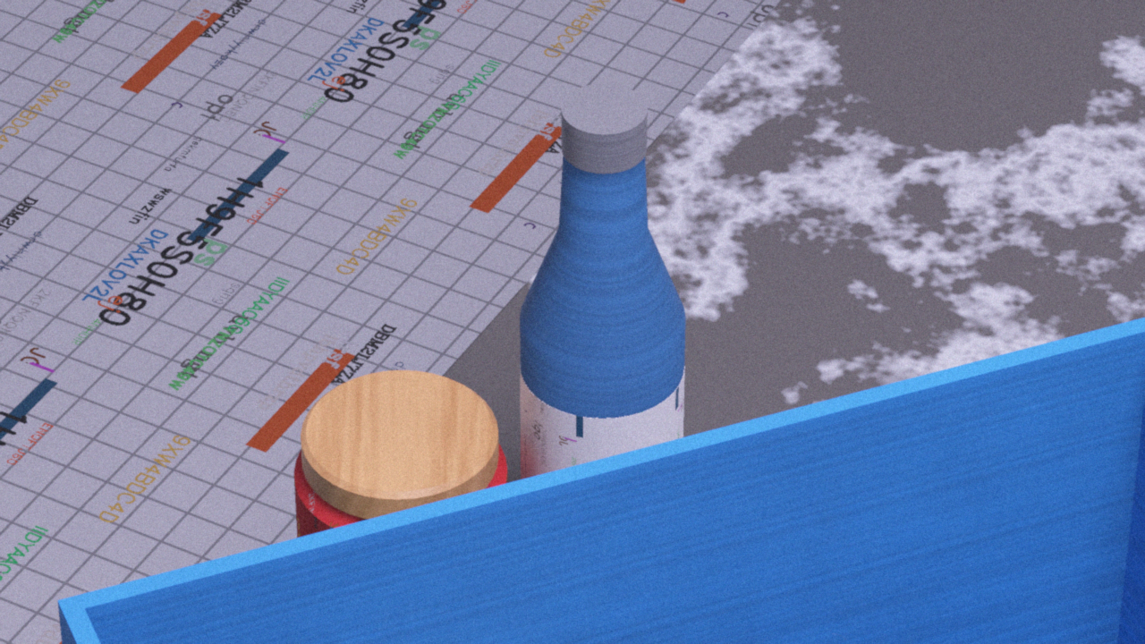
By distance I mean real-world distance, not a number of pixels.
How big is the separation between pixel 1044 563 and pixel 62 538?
59.65 inches

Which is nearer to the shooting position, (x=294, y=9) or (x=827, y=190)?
(x=827, y=190)

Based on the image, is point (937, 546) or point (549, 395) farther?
point (549, 395)

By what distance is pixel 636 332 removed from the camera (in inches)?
60.47

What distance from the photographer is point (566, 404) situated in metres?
1.552

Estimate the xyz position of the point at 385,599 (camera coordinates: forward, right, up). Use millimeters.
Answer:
(1367, -59, -88)

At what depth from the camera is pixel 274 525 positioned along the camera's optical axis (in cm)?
291.4

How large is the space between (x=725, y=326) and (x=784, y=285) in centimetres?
3.7

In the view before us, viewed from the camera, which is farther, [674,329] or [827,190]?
[827,190]

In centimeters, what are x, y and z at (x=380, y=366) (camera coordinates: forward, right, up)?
(304.5, -13.5, -3.1)

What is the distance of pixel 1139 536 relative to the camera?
4.841 ft

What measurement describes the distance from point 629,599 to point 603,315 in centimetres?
15.4

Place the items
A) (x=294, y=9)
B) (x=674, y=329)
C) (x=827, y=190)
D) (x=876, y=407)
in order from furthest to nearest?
1. (x=294, y=9)
2. (x=827, y=190)
3. (x=674, y=329)
4. (x=876, y=407)

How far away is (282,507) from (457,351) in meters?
0.202

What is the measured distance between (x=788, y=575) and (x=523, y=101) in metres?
1.880

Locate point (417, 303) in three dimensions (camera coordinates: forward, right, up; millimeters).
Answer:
(3099, -111, 13)

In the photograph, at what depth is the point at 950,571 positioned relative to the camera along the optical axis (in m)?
1.460

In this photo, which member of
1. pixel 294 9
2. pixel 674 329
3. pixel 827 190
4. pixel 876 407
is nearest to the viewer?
pixel 876 407

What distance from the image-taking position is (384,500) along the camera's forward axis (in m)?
1.552

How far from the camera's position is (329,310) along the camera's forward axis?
10.147 feet

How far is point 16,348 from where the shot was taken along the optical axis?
305.9 cm

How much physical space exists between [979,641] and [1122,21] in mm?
531

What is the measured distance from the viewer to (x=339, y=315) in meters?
3.089
